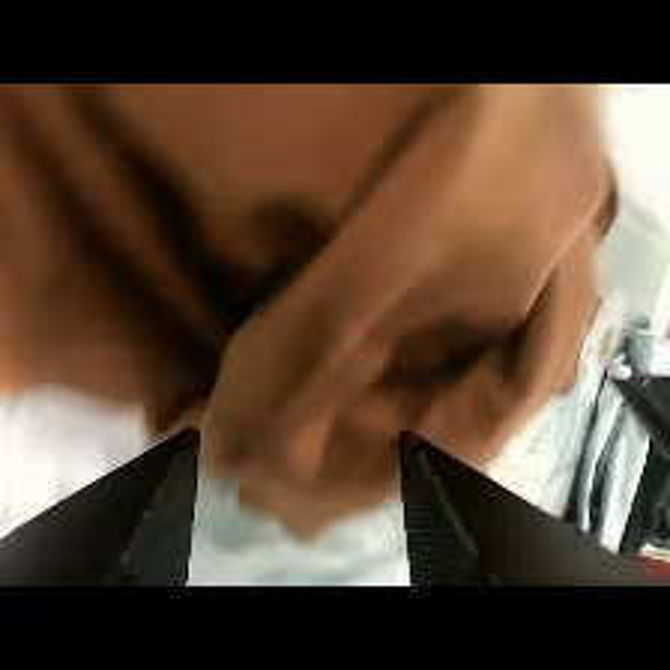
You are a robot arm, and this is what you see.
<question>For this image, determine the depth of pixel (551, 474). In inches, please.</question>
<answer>24.1</answer>
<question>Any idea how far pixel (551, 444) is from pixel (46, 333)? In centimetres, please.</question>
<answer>49.0</answer>
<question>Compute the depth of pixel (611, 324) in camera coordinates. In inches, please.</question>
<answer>27.6</answer>
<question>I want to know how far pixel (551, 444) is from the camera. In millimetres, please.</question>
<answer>594</answer>
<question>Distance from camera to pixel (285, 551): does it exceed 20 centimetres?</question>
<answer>Yes.</answer>
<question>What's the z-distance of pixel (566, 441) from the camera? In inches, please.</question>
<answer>24.5</answer>
